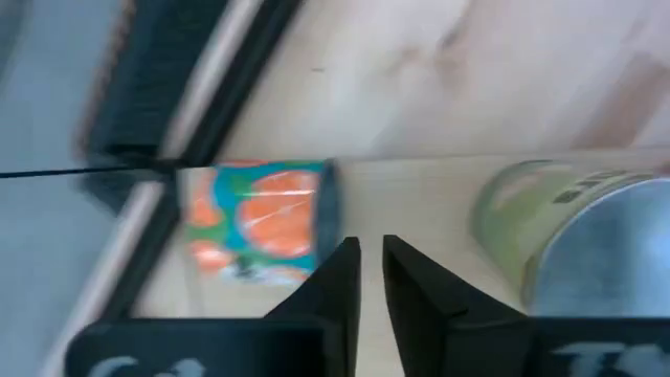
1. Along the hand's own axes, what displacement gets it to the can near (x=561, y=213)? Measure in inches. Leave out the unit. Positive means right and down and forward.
2.1, -0.7, -0.4
